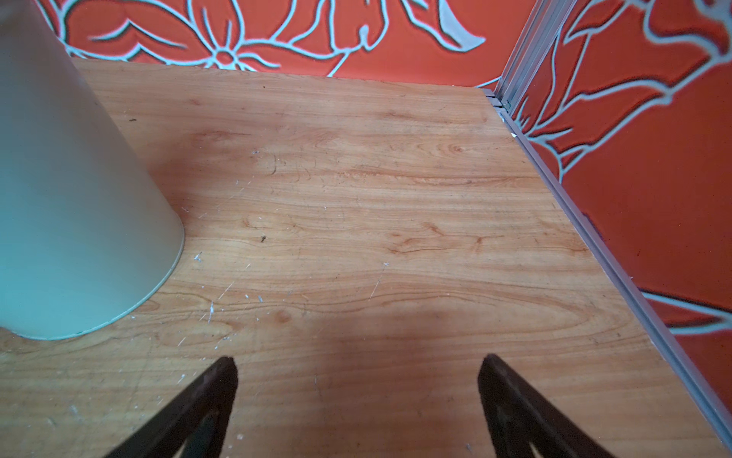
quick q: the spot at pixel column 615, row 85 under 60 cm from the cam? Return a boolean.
true

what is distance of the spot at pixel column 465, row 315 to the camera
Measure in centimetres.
18.2 cm or so.

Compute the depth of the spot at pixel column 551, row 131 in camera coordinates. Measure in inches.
Maybe 14.8 in.

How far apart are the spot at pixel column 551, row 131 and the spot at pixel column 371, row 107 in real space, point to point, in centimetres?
About 26.9 cm.

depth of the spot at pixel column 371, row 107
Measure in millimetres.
The camera is 342 mm from the spot at pixel column 371, row 107.

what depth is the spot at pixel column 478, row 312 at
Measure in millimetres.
The spot at pixel column 478, row 312 sits about 184 mm away.

